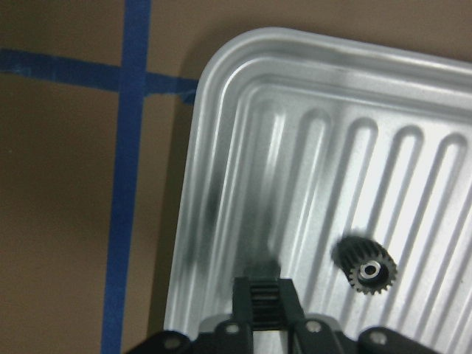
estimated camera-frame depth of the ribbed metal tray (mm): 144
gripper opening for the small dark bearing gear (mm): 21
